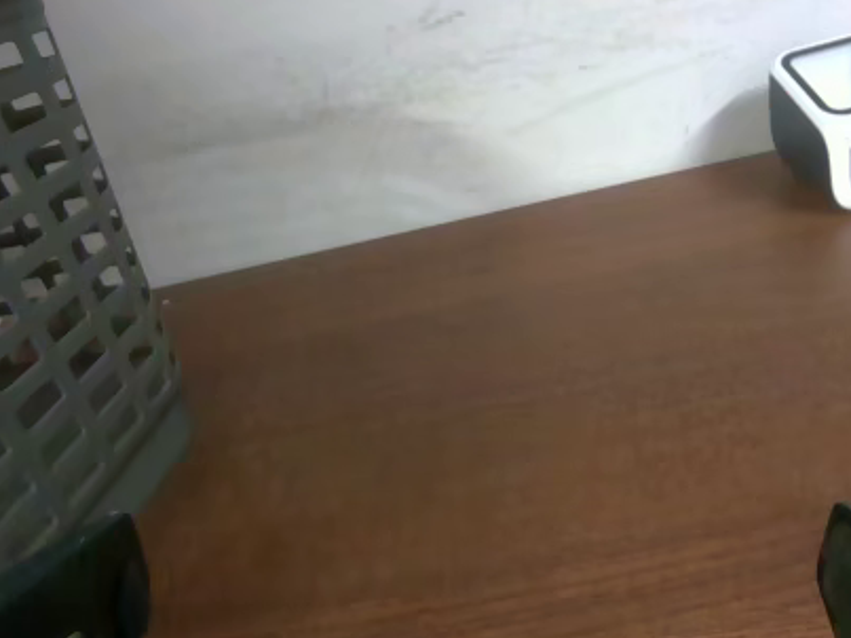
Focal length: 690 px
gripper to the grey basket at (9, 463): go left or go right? Left.
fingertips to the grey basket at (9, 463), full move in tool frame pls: Left 0.210 m / down 0.122 m / forward 0.165 m.
